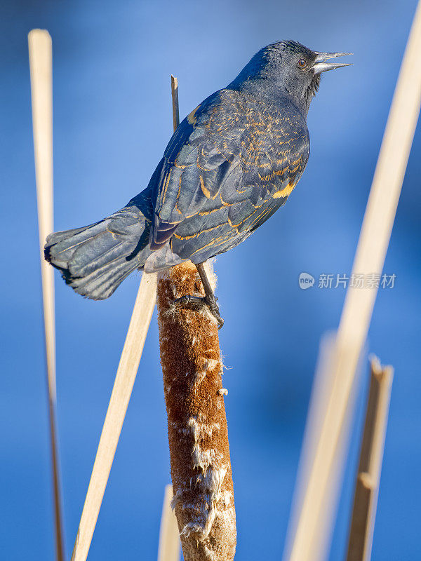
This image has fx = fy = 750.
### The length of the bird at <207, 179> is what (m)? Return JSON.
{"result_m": 0.21}

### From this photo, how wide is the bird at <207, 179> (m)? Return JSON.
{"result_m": 0.07}

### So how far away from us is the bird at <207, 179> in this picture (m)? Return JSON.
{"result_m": 0.42}

